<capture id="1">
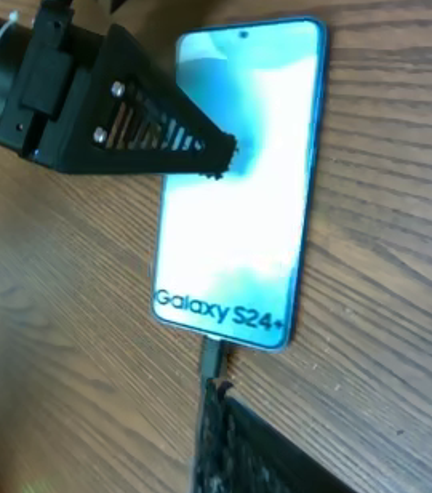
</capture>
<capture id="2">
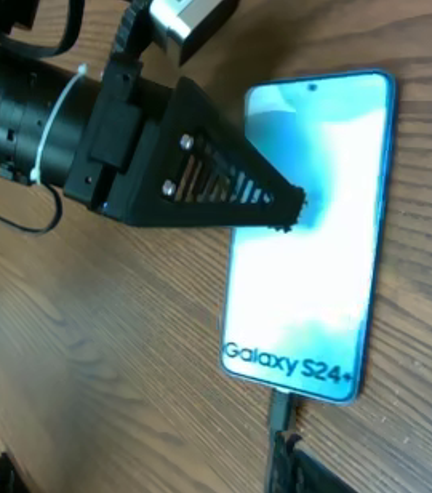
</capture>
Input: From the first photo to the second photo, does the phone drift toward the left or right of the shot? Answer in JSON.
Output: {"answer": "right"}
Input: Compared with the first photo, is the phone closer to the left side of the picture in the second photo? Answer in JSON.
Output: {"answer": "no"}
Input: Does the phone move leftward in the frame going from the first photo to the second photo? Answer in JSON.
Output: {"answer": "no"}
